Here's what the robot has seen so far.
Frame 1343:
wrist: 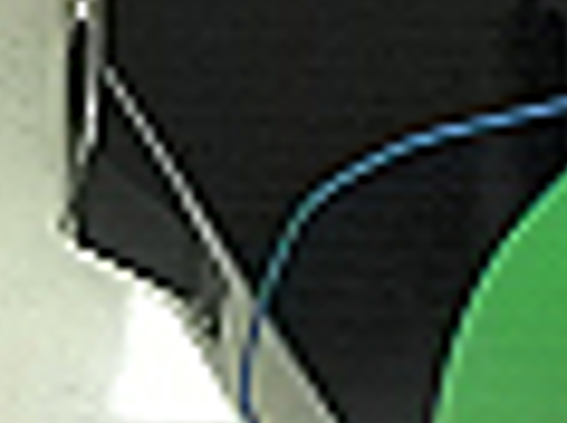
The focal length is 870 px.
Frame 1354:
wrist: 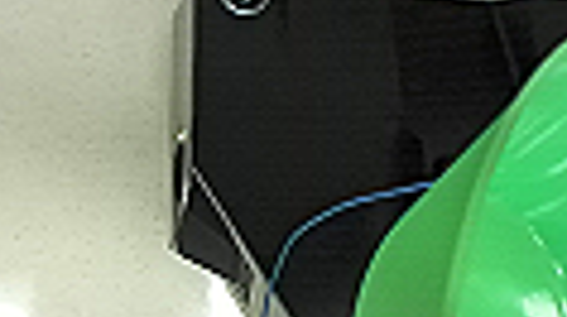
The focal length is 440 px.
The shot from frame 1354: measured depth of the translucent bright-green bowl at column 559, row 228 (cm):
18.8
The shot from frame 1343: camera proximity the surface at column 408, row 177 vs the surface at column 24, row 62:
surface at column 408, row 177
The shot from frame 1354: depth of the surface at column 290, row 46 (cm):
47.8
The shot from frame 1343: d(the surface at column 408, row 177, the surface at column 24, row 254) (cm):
40.4
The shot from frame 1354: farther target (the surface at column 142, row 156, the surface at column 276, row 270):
surface at column 142, row 156
